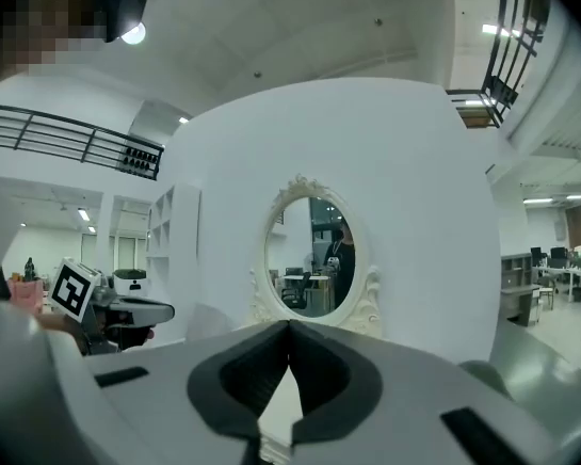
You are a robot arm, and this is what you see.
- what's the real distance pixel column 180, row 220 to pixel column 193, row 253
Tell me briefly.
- The distance from pixel column 180, row 220 to pixel column 193, row 253 is 31 cm.
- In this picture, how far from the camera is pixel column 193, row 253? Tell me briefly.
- From where the picture was taken, pixel column 193, row 253 is about 127 cm away.
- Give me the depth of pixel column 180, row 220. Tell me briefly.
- From the lens, pixel column 180, row 220 is about 122 cm away.
